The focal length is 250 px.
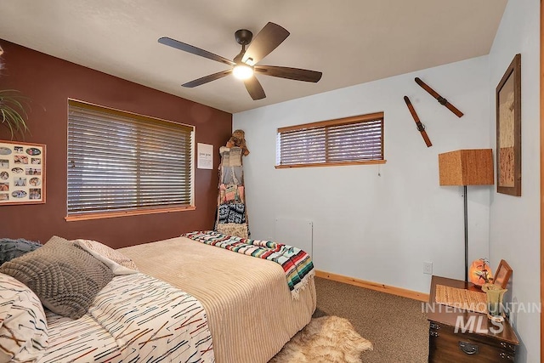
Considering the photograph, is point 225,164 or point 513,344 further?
point 225,164

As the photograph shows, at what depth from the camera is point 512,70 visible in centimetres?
152

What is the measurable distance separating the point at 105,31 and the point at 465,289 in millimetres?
3452

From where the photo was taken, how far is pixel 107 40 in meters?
2.16

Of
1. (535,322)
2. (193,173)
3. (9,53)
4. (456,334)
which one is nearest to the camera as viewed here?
(535,322)

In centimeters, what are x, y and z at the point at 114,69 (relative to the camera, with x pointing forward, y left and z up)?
(270, 169, 121)

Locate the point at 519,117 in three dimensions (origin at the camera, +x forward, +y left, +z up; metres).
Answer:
(1.38, -1.36, 0.35)

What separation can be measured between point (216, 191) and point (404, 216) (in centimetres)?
275

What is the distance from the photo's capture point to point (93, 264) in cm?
153

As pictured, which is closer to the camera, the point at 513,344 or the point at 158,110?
the point at 513,344

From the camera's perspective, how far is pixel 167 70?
8.98 feet

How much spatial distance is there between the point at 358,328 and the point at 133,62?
3301 millimetres

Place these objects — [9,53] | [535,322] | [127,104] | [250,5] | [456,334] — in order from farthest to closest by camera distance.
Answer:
[127,104] → [9,53] → [250,5] → [456,334] → [535,322]

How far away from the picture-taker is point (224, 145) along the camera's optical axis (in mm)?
4227

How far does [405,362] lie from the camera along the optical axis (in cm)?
178

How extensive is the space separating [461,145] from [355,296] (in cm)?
192

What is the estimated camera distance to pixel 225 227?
395 cm

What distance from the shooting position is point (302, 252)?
7.56 ft

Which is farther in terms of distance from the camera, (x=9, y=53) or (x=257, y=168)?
(x=257, y=168)

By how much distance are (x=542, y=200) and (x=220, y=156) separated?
12.2 feet

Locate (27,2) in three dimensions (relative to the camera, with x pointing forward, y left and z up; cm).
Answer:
(171, 166, 122)

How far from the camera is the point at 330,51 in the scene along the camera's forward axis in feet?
7.70

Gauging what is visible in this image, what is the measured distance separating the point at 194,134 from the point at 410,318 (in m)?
3.47
